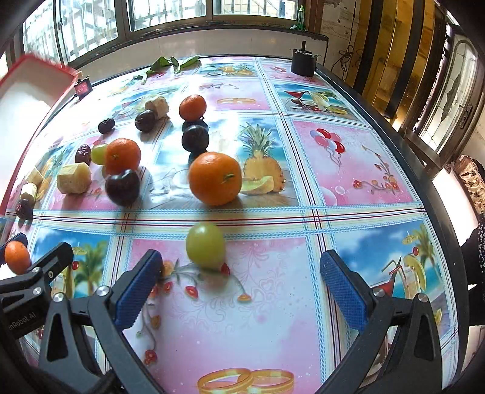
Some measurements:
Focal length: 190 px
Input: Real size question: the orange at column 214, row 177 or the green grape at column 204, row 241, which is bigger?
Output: The orange.
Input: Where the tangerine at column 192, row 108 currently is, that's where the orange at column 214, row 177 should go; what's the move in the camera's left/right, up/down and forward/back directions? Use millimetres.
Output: 38mm left, 90mm up and 74mm forward.
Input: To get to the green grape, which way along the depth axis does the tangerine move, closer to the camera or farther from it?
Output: Closer.
